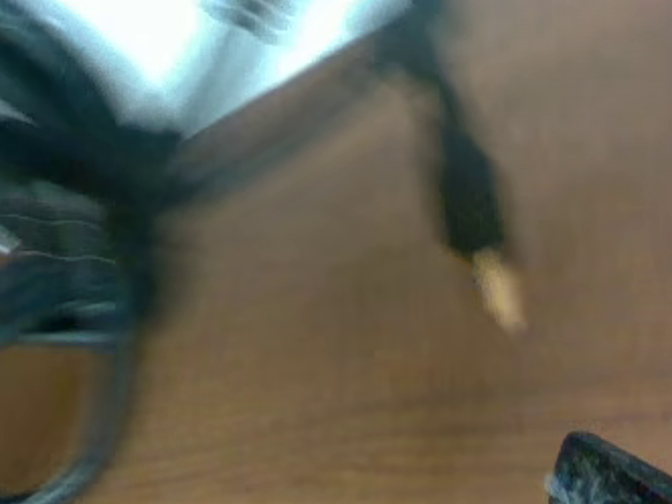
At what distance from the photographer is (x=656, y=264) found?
378 mm

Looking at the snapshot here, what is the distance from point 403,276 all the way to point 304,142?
20.9cm

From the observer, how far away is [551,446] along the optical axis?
1.221 ft

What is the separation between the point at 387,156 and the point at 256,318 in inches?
7.06

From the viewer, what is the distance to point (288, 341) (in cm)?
53.8

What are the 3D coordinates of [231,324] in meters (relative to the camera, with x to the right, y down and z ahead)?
(-0.096, 0.066, 0.596)

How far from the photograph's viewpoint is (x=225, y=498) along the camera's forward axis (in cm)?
51.1

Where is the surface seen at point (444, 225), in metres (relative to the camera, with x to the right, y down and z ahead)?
(0.075, -0.019, 0.484)

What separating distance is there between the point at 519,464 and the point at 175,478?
307 millimetres

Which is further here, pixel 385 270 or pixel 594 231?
pixel 385 270

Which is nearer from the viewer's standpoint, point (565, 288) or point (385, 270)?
point (565, 288)

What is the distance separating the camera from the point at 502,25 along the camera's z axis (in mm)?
528

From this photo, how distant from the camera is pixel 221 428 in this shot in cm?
54.6

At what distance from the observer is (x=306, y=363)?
515 millimetres

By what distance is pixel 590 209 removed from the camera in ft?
1.36

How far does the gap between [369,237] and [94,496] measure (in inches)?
14.90

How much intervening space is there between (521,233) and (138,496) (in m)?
0.40

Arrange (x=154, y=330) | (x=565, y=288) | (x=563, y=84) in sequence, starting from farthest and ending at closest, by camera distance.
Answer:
(x=154, y=330), (x=563, y=84), (x=565, y=288)

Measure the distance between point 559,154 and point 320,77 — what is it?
294mm

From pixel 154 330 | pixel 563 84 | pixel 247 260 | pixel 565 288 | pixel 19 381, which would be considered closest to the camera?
pixel 565 288

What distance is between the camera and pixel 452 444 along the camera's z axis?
1.342ft

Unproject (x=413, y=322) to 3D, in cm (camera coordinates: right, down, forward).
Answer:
(5.1, 4.8, 46.4)

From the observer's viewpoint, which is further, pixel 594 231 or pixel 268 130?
pixel 268 130
